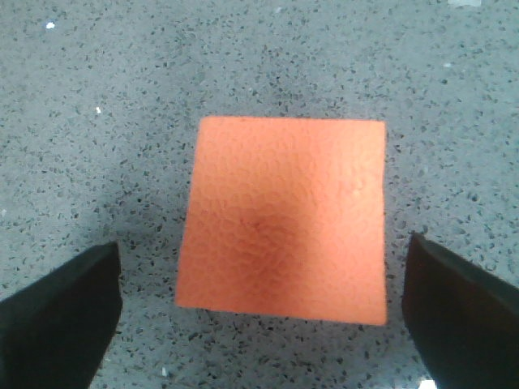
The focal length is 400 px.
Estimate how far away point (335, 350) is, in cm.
16.2
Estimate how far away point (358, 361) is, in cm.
15.9
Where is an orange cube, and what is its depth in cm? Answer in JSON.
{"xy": [284, 234], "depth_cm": 11.5}
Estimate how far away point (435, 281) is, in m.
0.087
